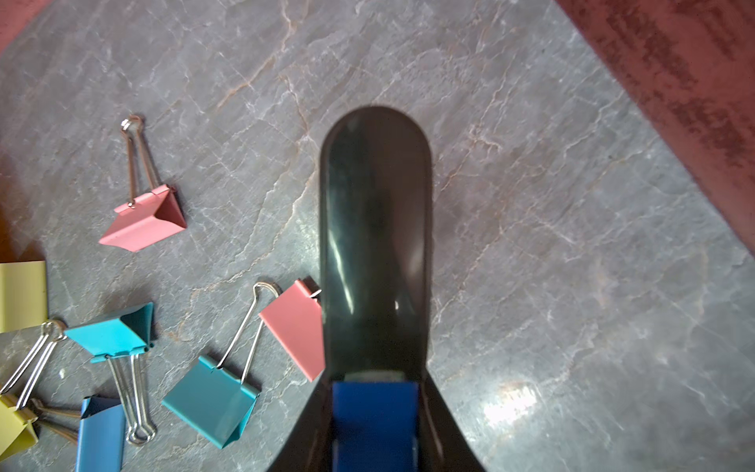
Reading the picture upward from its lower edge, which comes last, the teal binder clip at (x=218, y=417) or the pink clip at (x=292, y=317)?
the pink clip

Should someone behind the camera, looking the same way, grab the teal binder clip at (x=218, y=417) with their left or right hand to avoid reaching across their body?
left

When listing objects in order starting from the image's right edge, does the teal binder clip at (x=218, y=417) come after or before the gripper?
after

